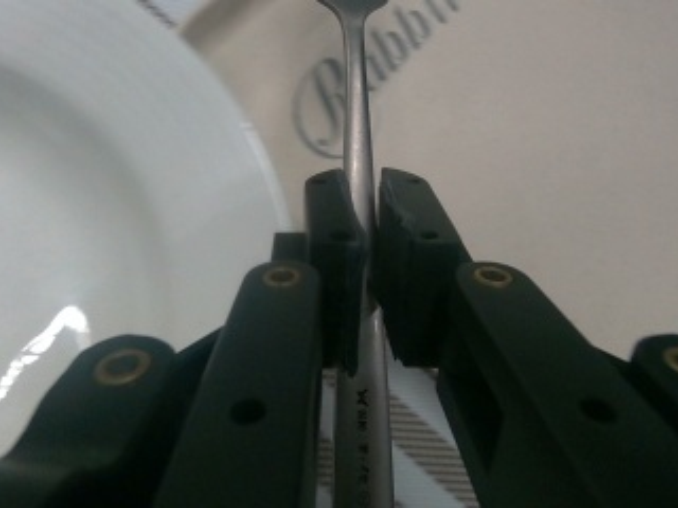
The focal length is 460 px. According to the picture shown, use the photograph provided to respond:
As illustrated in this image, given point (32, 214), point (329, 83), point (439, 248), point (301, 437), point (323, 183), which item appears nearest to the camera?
point (301, 437)

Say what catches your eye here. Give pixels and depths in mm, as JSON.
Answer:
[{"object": "fork", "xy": [359, 128], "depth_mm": 112}, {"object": "tray", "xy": [568, 159], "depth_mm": 167}, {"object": "white plate", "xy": [41, 212], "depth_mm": 131}]

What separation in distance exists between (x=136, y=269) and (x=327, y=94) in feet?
0.282

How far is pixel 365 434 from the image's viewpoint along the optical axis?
9.1cm

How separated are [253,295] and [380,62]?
4.76 inches

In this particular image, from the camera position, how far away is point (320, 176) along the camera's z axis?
108 millimetres

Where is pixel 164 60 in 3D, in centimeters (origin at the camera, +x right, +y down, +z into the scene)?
(-4.6, -5.1, 11.9)

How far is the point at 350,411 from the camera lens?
92mm

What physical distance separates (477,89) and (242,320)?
0.450ft

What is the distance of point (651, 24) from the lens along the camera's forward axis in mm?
181

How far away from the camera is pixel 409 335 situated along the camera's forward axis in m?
0.088

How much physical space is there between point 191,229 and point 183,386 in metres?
0.058

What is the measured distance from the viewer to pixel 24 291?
127 millimetres

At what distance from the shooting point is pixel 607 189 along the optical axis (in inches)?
6.55

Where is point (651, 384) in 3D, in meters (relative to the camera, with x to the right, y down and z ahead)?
(0.042, 0.017, 0.061)

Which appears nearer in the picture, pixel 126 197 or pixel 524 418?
pixel 524 418

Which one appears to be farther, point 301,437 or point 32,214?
point 32,214

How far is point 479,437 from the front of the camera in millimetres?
71
